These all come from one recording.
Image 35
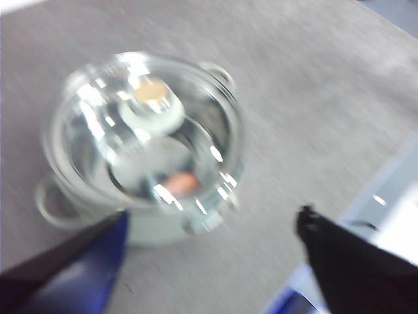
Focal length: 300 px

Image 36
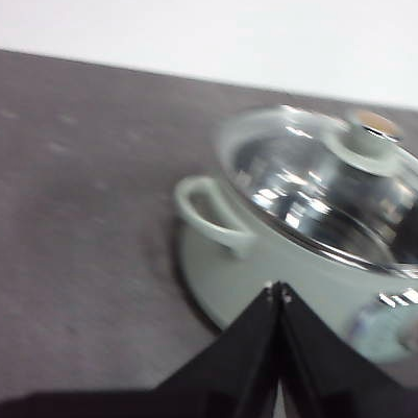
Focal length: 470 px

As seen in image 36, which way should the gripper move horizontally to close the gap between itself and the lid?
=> right
